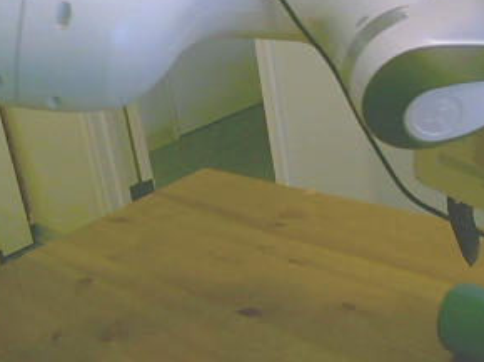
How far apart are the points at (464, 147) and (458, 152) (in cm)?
1.2
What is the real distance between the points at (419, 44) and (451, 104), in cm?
4.6
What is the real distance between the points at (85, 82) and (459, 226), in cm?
40.9
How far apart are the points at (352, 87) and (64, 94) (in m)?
0.19
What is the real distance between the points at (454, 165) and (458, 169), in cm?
0.4
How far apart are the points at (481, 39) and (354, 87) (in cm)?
9.1
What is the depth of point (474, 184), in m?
0.59
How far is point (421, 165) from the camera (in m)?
0.62
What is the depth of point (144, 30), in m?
0.38
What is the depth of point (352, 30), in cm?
48.5
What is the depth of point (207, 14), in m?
0.48
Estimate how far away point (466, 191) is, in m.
0.60
